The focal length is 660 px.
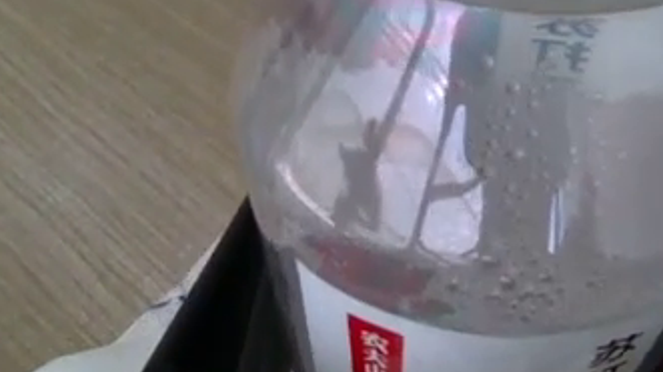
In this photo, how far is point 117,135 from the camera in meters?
0.26

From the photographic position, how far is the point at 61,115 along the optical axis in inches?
10.63

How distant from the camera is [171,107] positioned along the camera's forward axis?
0.27 m

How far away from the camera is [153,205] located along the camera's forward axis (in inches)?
9.59

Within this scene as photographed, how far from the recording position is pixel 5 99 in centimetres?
27.6

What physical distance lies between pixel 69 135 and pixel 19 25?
71mm

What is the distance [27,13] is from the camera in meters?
0.30

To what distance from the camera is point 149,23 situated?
29.8cm

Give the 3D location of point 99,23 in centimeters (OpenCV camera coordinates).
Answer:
(-10.1, -7.2, 30.0)

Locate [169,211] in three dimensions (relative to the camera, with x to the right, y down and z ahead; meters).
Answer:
(-0.058, 0.009, 0.242)

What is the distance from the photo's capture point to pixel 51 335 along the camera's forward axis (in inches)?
8.53

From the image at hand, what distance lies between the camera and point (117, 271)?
229 mm

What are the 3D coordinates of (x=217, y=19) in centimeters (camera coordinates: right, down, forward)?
(-5.0, -7.4, 29.8)
